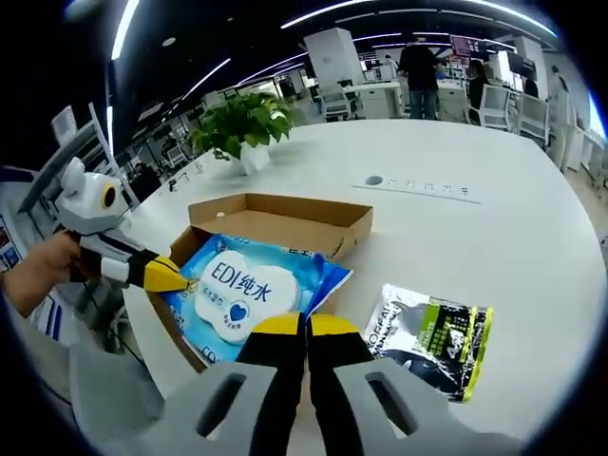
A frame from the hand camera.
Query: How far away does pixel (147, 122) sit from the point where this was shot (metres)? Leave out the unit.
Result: 4.3
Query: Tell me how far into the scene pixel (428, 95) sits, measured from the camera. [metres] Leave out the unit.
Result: 1.8
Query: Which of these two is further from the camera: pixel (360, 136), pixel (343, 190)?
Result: pixel (360, 136)
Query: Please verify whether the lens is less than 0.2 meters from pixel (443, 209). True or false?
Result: False.
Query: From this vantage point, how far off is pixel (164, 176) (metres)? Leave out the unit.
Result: 4.4
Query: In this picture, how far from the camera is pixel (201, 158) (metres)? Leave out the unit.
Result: 1.5
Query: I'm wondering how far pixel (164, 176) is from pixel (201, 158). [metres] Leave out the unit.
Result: 4.2
